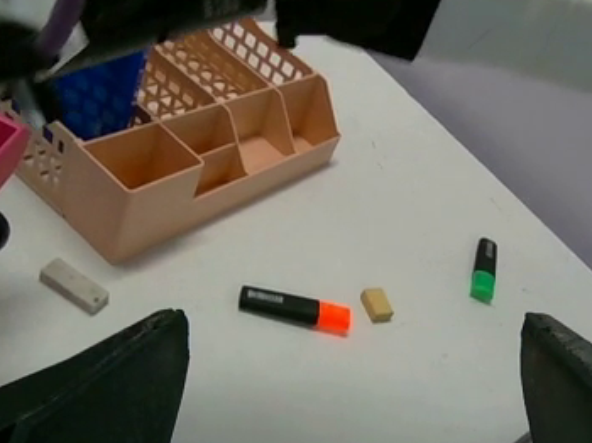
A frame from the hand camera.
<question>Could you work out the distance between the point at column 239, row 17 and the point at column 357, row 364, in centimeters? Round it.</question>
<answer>38 cm</answer>
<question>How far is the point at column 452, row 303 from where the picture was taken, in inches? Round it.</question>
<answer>28 in</answer>
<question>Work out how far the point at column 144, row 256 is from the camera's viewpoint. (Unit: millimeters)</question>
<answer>618 mm</answer>
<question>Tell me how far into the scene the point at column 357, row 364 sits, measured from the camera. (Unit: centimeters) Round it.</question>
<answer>61 cm</answer>
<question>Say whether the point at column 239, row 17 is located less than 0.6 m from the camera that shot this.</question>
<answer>Yes</answer>
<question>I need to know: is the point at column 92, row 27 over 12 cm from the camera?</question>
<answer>Yes</answer>
